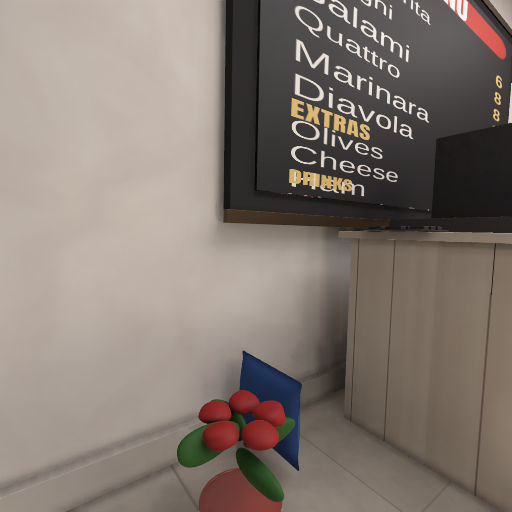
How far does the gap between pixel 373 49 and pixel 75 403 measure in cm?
198.0

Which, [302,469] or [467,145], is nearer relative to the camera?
[302,469]

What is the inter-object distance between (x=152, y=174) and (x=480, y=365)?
1.225m

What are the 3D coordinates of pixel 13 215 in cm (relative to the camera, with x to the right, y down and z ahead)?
(-64.7, -10.8, 83.2)

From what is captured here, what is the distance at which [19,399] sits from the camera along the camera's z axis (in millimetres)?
870

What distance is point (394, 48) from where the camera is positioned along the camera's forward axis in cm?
167.9

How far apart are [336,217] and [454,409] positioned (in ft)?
2.900

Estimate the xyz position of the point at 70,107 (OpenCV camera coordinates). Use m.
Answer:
(-0.530, -0.424, 0.890)

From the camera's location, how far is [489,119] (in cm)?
253.6

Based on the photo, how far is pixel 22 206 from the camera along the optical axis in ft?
2.763

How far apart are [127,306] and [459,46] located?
265.3 centimetres

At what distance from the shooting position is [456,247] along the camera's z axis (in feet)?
3.385

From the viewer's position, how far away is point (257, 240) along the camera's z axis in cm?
132.1

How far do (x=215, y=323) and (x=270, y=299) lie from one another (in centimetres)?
28.5

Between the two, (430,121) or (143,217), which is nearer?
(143,217)

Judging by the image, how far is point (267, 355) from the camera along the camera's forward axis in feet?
4.603

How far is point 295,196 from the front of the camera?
135.1cm

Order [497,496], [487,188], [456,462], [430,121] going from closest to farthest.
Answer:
[497,496] → [456,462] → [487,188] → [430,121]

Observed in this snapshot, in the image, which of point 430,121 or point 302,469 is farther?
point 430,121

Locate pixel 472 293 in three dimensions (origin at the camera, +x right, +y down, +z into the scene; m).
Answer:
(0.693, 0.120, 0.999)

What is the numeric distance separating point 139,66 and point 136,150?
0.263m

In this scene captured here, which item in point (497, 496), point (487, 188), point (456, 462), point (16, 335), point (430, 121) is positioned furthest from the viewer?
point (430, 121)

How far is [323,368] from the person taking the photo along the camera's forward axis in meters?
1.642
